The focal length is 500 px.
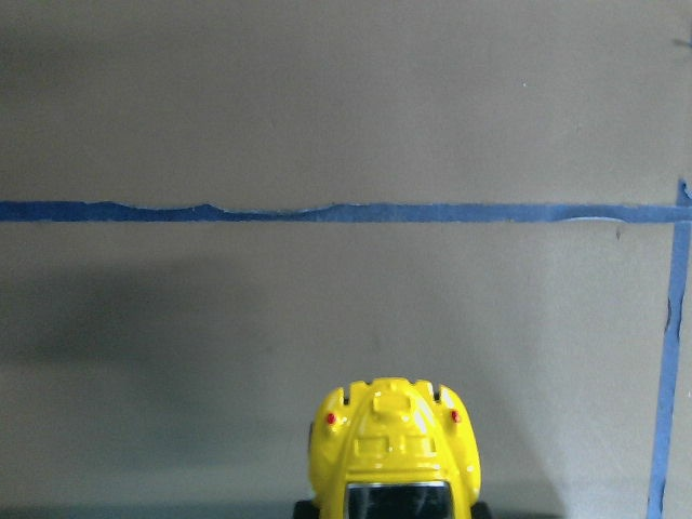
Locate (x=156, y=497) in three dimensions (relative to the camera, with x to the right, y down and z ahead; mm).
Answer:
(-101, 127, 264)

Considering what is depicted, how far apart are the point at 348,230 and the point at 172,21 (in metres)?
0.129

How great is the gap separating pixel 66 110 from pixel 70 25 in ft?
0.126

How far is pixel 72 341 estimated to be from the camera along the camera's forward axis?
0.816 ft

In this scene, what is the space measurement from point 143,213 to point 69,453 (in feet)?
0.428

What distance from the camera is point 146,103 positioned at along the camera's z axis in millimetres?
236

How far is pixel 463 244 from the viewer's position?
0.261 m

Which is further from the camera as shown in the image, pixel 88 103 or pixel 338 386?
pixel 338 386

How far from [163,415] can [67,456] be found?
0.053 m

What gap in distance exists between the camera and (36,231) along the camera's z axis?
24.0cm

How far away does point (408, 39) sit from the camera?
243 millimetres

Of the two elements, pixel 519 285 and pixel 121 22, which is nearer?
pixel 121 22

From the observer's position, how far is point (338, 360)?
263mm

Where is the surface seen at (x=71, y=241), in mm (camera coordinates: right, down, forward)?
(-133, -8, 242)

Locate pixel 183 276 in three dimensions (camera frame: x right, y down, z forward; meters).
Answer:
(-0.082, 0.009, 0.249)

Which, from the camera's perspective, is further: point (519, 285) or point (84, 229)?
point (519, 285)

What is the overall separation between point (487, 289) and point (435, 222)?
46 mm

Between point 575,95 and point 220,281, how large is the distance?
0.204 meters

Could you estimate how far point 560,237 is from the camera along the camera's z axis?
10.45 inches

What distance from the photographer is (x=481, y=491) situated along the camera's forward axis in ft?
0.928

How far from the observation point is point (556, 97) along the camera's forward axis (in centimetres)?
25.4
